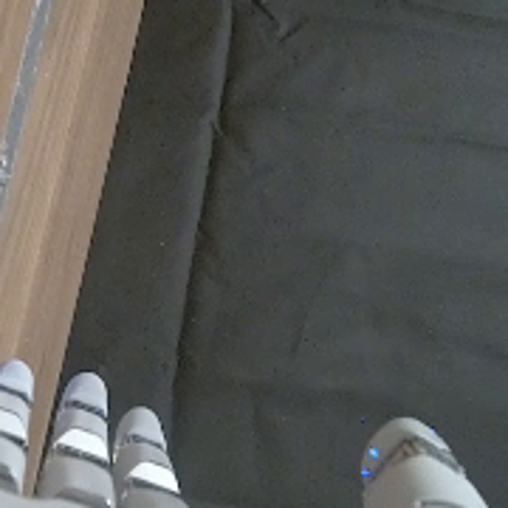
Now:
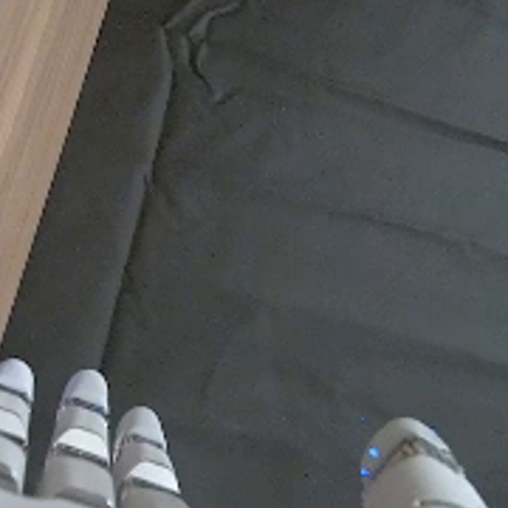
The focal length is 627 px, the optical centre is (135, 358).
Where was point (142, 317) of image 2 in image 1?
[221, 274]
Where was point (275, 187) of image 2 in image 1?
[354, 119]
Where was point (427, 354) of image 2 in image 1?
out of view
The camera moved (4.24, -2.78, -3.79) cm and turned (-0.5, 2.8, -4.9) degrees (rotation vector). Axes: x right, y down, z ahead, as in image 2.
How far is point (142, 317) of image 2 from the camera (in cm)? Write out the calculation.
Match in image 1: (221, 274)
Lens distortion: small, but non-square pixels can throw off triangulation
Depth by eye ≈ 53.1 cm
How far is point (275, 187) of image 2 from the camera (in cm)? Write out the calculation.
Match in image 1: (354, 119)
Lens distortion: small, but non-square pixels can throw off triangulation
Depth by eye ≈ 53.9 cm
